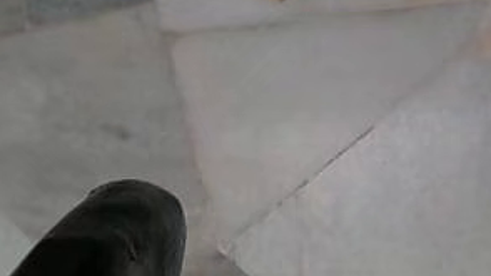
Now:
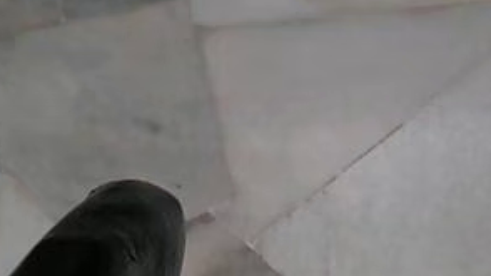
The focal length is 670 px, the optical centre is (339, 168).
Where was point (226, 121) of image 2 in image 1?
[196, 127]
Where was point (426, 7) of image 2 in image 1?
[394, 10]
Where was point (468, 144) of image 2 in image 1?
[438, 146]
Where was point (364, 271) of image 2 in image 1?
[338, 275]
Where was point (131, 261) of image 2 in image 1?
on the gripper
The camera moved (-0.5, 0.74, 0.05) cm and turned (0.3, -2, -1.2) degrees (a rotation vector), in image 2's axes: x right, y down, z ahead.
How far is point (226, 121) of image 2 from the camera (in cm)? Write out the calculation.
Match in image 1: (196, 127)
Lens distortion: small
With the camera's turn undone = (196, 127) rotated by (-0.3, 2, 1.2) degrees = (221, 128)
Disparity in y = 128 - 121 = 7 px, too small to triangulate
Depth: about 72.2 cm
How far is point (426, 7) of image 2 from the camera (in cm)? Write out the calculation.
Match in image 1: (394, 10)
Lens distortion: small
With the camera's turn undone = (394, 10) rotated by (-0.3, 2, 1.2) degrees = (421, 15)
Disparity in y = 15 - 7 = 8 px, too small to triangulate
Depth: about 65.1 cm
